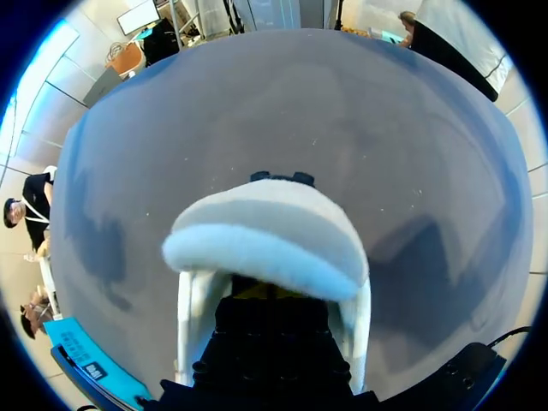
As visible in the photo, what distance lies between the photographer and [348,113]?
0.151 meters

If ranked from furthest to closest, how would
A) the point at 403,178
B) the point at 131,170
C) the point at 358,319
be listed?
the point at 131,170 → the point at 403,178 → the point at 358,319

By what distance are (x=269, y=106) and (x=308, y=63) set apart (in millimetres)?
88

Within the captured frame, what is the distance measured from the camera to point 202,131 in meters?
0.171

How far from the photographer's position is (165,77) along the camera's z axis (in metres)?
0.205

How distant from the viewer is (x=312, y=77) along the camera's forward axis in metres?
0.162

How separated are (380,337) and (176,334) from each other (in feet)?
0.707

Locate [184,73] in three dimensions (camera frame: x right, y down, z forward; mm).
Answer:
(-136, -212, 197)

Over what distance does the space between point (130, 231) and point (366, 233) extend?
0.836 ft

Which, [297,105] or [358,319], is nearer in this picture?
[358,319]

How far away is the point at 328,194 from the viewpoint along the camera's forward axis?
14.4 centimetres

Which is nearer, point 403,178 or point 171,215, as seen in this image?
point 403,178

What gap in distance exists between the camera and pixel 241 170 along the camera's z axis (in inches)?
6.23

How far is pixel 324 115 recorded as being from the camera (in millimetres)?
154

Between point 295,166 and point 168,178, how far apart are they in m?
0.134

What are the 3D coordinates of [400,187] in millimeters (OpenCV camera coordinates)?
(117, -20, 135)

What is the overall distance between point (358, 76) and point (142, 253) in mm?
328

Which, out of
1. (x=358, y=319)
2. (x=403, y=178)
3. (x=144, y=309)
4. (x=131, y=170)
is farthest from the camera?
(x=131, y=170)

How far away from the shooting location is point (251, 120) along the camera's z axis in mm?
164

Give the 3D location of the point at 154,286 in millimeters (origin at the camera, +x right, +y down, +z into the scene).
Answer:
(-132, 86, 158)

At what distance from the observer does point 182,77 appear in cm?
19.5

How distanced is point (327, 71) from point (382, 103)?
7.4 cm

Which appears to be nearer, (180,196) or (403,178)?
(403,178)
